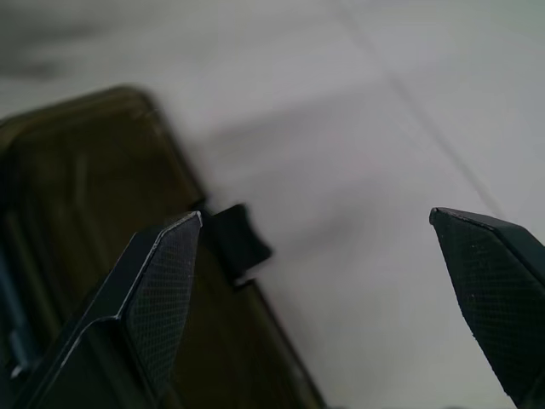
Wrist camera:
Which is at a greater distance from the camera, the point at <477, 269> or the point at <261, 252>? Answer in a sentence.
The point at <261, 252>, it's more distant.
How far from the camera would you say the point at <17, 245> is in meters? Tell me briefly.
Roughly 0.156 meters from the viewpoint.
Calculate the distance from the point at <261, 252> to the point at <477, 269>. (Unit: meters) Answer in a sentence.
My estimate is 0.111 meters.
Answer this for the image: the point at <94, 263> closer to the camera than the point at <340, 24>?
Yes
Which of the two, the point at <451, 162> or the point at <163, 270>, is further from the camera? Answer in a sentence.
The farther one is the point at <451, 162>.
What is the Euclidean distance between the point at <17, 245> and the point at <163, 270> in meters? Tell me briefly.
0.125 meters or so.
